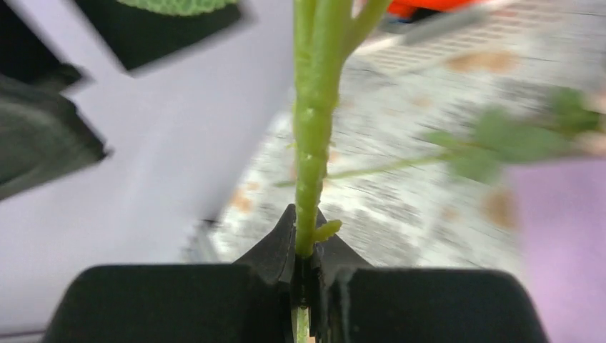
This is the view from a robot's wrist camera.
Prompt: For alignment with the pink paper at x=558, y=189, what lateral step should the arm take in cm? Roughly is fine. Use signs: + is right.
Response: +22

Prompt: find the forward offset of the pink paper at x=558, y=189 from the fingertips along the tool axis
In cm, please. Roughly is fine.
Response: 8

